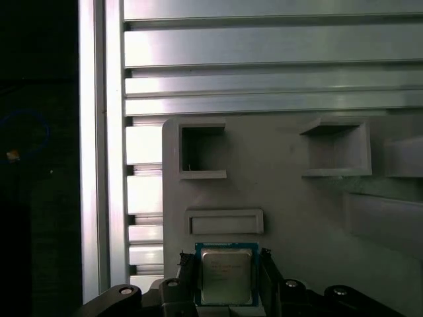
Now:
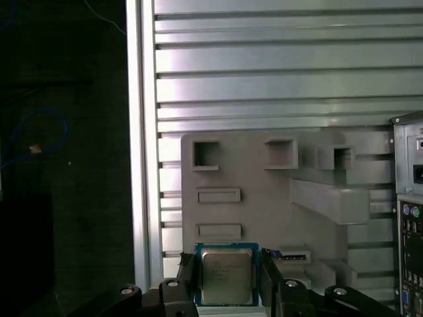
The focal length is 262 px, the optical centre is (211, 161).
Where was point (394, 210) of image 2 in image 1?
out of view
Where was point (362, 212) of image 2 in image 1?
out of view
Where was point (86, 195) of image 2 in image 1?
[69, 207]
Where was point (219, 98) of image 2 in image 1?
[224, 62]
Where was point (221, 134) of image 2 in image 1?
[229, 119]
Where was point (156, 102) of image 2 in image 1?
[124, 68]
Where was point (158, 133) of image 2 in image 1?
[125, 118]
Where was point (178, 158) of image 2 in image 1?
[158, 160]
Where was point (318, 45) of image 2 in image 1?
out of view
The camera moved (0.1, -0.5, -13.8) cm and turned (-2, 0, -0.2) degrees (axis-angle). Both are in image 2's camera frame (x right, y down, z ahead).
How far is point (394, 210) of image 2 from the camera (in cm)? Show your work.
Same point in image 1: out of view, so can't triangulate
Estimated depth ≈ 34.5 cm
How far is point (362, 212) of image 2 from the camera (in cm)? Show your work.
Same point in image 1: out of view, so can't triangulate
Estimated depth ≈ 20.3 cm
